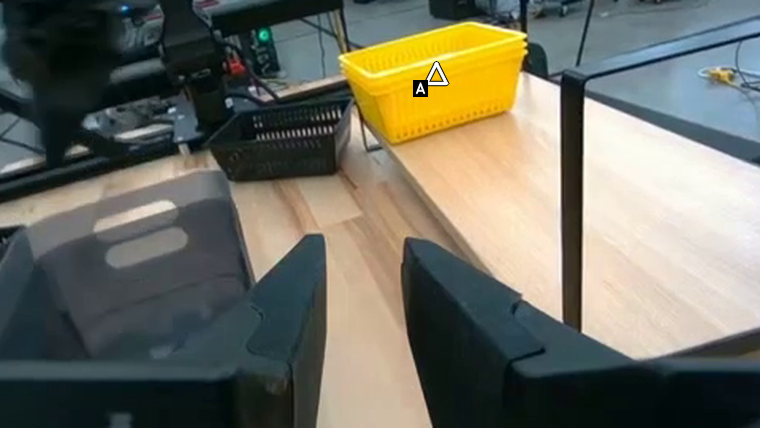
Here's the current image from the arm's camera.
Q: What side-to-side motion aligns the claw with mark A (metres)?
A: Looks like 0.096m to the right.
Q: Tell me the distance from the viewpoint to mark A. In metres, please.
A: Close to 0.472m.
